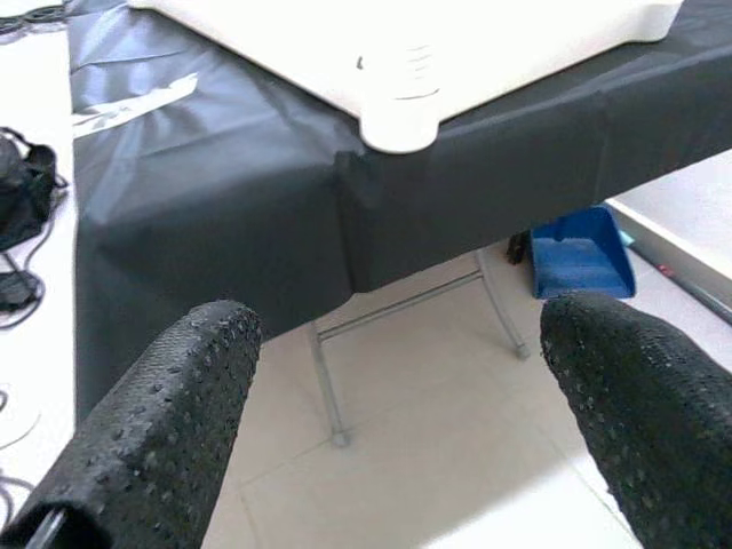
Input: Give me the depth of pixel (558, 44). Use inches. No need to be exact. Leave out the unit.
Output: 15
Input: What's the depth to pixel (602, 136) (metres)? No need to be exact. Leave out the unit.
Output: 0.38
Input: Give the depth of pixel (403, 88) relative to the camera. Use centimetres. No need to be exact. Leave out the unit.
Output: 28
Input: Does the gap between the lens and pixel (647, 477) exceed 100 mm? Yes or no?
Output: No.
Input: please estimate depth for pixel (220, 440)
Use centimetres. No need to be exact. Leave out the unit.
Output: 8
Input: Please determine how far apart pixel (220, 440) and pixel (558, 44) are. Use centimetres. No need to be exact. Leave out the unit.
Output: 40
